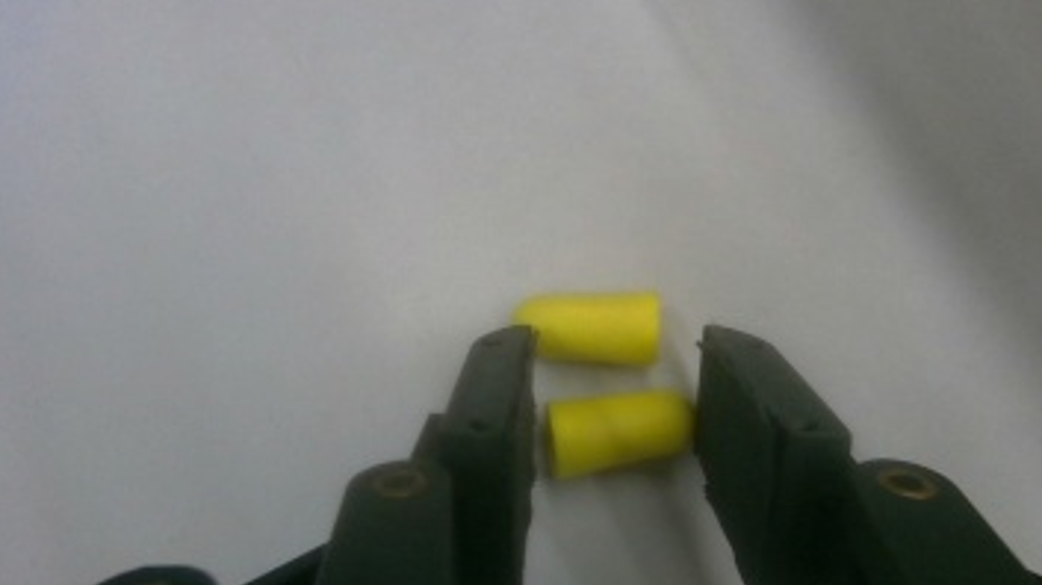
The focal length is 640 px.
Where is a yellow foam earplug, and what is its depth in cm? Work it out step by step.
Location: (615, 429)
Edges: (618, 397), (625, 462)
Span in the image = sqrt((625 - 618)^2 + (462 - 397)^2) = 65 px
Actual span: about 1.1 cm
Depth = focal length * actual span / span in the image = 640 * 1.1 / 65 = 10.8 cm
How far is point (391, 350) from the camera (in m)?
0.116
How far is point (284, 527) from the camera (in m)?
0.108
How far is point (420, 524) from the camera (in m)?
0.060
